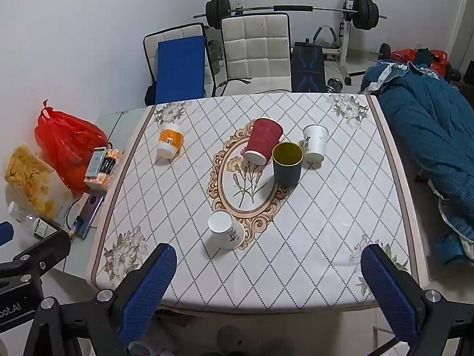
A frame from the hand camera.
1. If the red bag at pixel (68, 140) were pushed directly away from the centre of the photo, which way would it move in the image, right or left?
left
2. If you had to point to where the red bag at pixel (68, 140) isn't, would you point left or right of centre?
right
